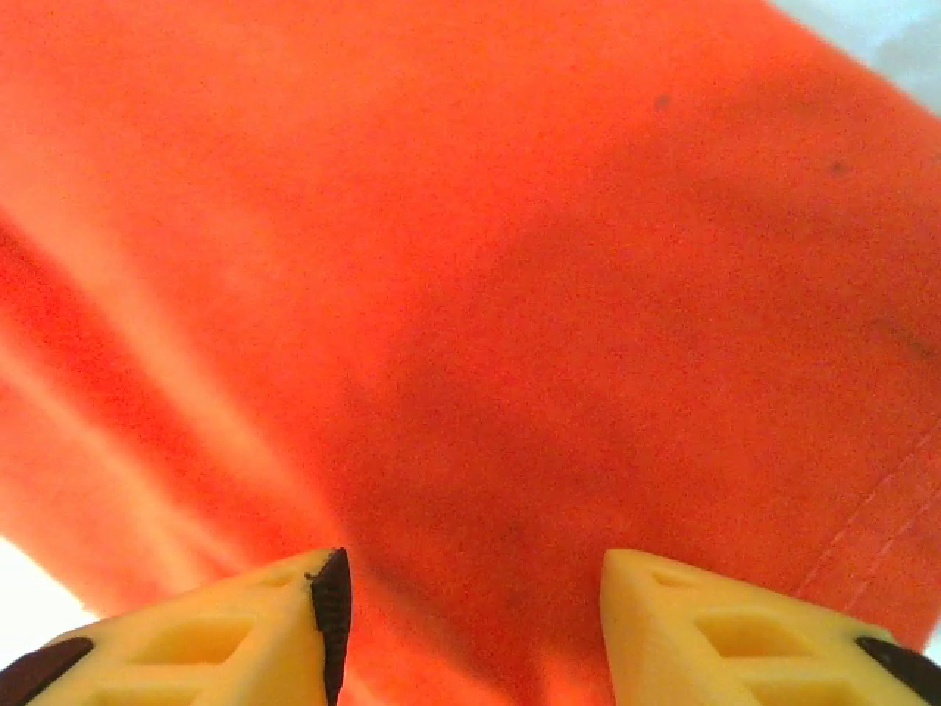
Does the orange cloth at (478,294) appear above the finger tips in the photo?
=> yes
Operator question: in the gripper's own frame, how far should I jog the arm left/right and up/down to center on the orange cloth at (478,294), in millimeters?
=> 1 to the right, 38 up
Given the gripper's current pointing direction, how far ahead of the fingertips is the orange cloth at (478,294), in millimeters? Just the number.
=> 29
